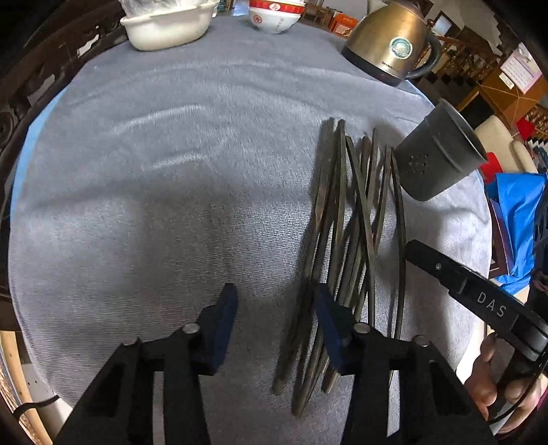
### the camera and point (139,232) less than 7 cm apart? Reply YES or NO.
NO

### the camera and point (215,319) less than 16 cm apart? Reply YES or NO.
YES

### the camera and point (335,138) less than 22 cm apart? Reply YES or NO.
YES

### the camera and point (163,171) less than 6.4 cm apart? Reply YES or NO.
NO

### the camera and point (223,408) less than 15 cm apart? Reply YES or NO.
YES

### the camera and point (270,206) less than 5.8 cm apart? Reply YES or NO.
NO

